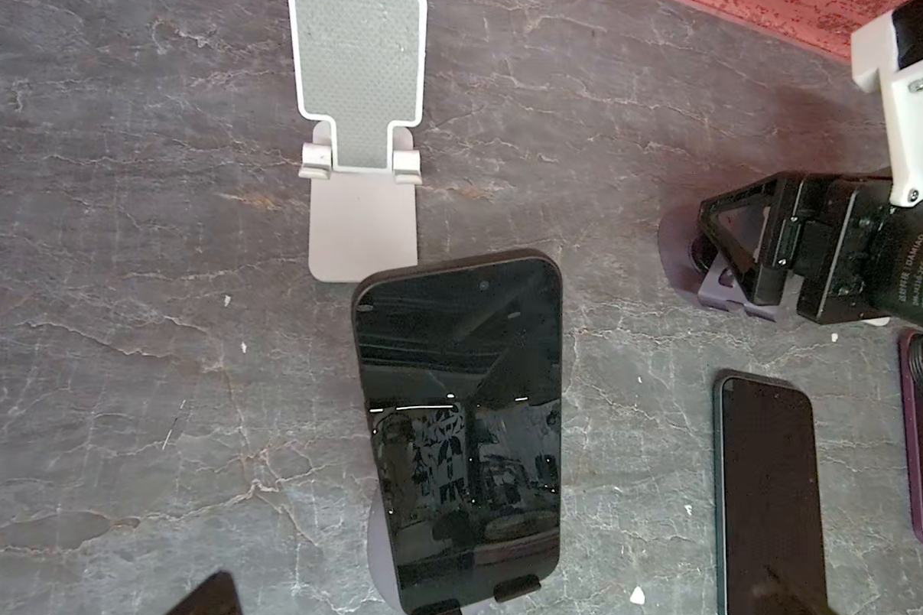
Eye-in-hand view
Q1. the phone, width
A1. 2.8 inches

